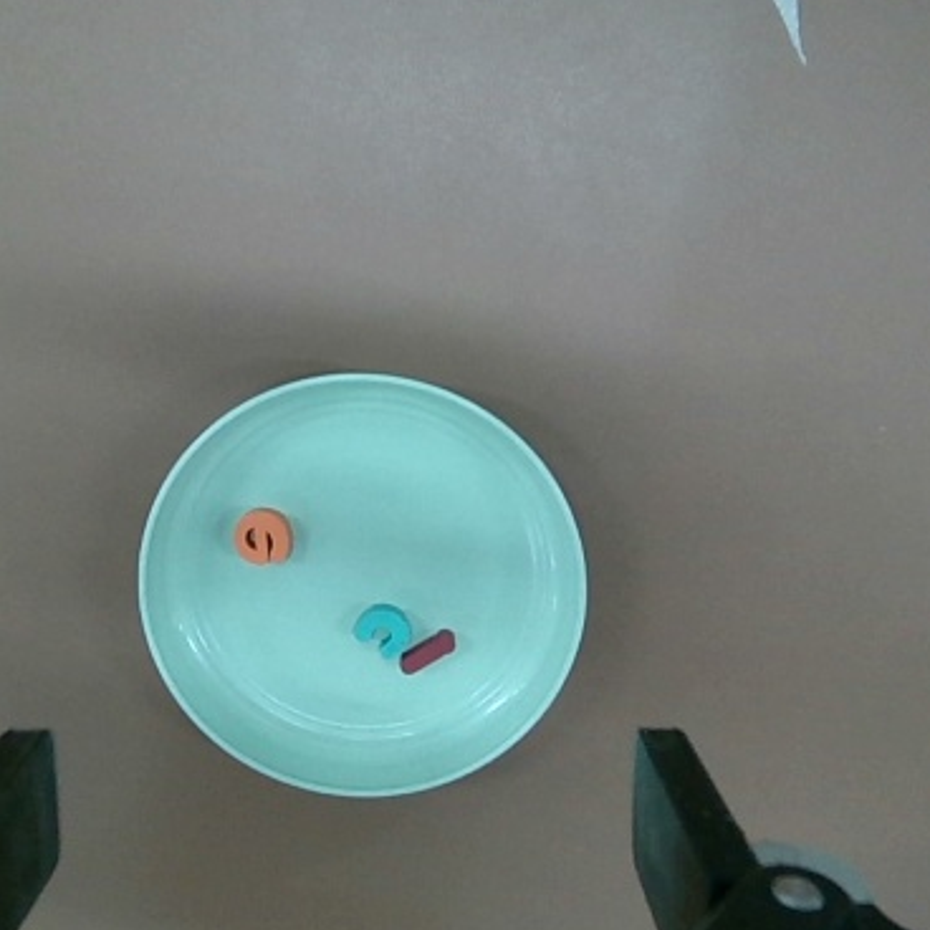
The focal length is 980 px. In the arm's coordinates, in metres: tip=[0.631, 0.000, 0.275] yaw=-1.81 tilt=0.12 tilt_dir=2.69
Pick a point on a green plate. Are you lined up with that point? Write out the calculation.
Green plate: at (420, 509)
Going straight down, the gripper lands at: (401, 397)
Error right in the image ≈ 0.007 m
Error up in the image ≈ -0.054 m
Image right, in the arm's axes = (cos(yaw), sin(yaw)) = (cos(-1.81), sin(-1.81)) = (-0.237, -0.972)
Image up, in the arm's axes = (-sin(yaw), cos(yaw)) = (0.972, -0.237)
Move = error right × image right + error up × image up = 0.007 × (-0.237, -0.972) + (-0.054) × (0.972, -0.237) = (-0.054, 0.006) m
Goal = tip + move = (0.631, 0.000) + (-0.054, 0.006) = (0.577, 0.006) m
Distance to move = √((-0.054)² + 0.006²) = 0.054 m
Lined up (within 0.02 m)? 0.054 ≥ 0.02, so no
